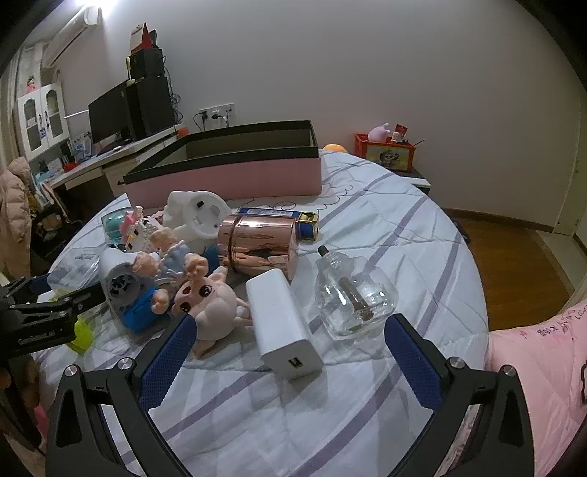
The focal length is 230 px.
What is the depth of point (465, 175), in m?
1.235
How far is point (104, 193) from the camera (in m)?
1.682
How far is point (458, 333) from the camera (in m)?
0.112
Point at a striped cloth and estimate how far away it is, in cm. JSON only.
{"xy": [349, 419], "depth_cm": 8.6}
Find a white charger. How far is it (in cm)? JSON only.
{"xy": [284, 338], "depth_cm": 9.2}
